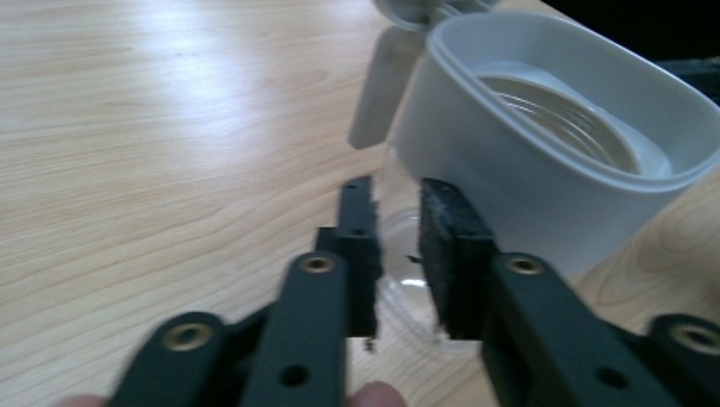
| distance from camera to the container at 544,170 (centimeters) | 8.0 |
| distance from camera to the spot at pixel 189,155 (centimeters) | 19.2 |
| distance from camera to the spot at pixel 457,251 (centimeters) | 7.7 |
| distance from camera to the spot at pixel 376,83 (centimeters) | 16.1 |
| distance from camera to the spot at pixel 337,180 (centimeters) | 20.1 |
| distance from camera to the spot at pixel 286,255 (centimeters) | 16.5 |
